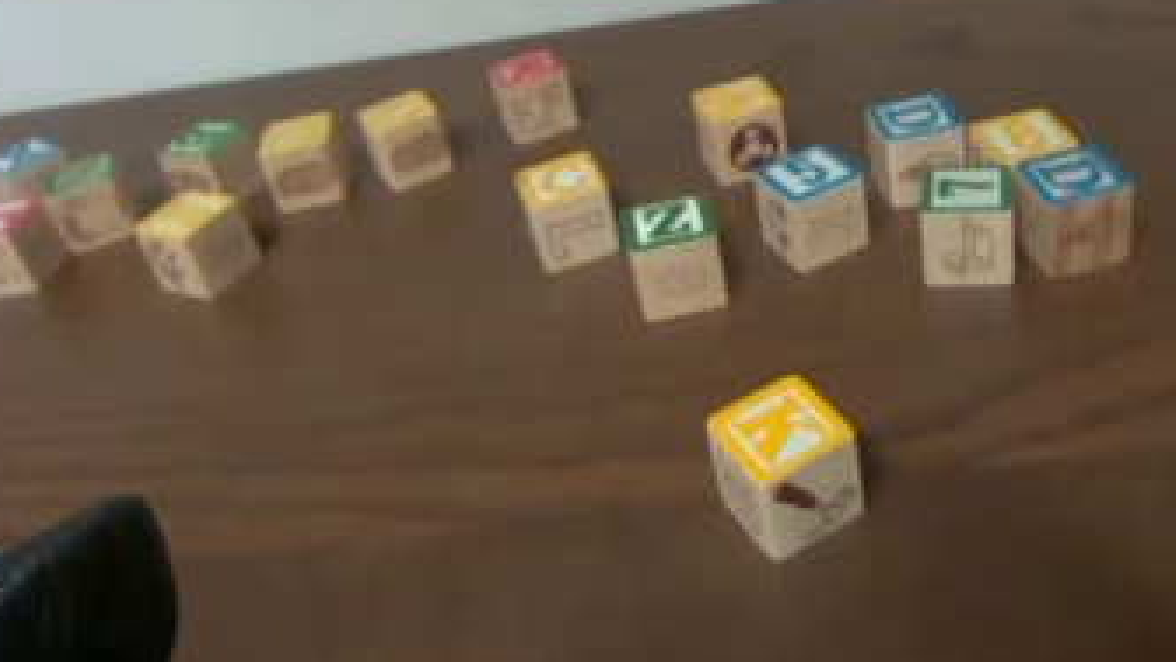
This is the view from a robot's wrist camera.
**Looking at the cube at x=673, y=250, how wide is it? Report lengths in centimeters.**
Somewhere near 3 cm.

**Camera distance of the cube at x=673, y=250? Report lengths in centimeters.**
Somewhere near 38 cm.

